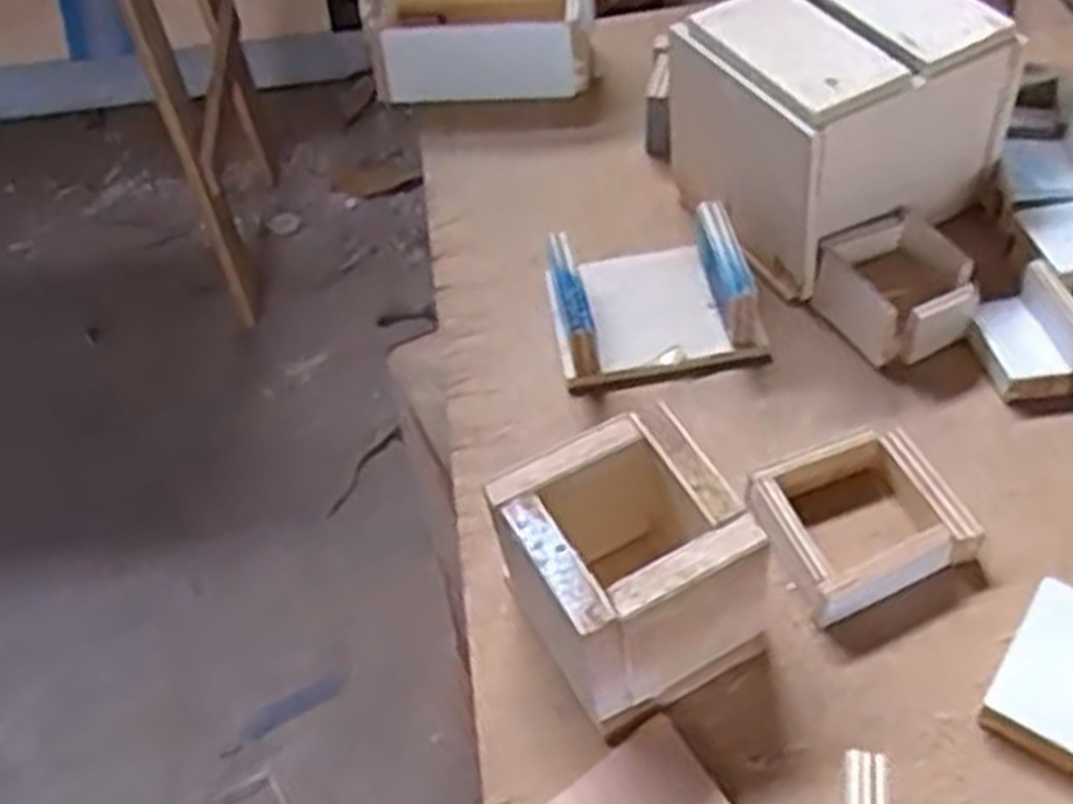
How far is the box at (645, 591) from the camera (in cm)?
52.5
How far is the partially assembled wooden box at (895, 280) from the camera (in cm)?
67.5
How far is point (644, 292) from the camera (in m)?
0.661
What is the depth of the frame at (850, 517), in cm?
57.5
